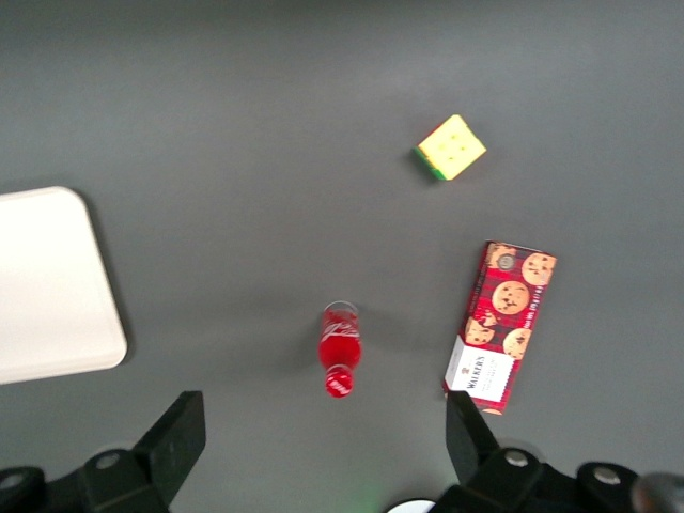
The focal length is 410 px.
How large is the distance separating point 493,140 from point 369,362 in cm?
35.9

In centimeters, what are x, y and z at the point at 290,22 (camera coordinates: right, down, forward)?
(-7.1, -29.3, 51.2)

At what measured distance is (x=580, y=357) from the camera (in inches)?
24.12

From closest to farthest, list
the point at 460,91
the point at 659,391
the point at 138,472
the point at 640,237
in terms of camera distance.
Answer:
the point at 138,472
the point at 460,91
the point at 640,237
the point at 659,391

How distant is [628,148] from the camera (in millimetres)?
545

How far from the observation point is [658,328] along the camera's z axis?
60.2cm

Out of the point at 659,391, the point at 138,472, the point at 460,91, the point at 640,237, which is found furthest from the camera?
the point at 659,391

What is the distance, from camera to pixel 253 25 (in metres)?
0.512

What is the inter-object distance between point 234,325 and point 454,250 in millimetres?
334

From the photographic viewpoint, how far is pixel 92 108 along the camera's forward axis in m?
0.534

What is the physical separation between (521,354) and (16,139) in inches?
29.16

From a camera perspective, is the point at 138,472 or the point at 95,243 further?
the point at 95,243

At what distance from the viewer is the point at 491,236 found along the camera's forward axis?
57.2 centimetres

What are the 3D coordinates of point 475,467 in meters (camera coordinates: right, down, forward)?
(0.033, 0.054, 0.104)

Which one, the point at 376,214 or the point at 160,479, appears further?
the point at 376,214

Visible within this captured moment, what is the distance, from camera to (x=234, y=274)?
1.917 ft

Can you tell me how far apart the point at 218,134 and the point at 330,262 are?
0.228 m

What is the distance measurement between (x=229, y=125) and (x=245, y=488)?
1.855 ft

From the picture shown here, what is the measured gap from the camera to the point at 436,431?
64.1cm

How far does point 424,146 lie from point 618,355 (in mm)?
437

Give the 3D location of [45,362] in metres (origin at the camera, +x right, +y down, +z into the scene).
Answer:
(-0.451, 0.159, 0.610)

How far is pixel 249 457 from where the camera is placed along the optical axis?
652 mm

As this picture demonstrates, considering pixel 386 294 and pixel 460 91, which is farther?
pixel 386 294
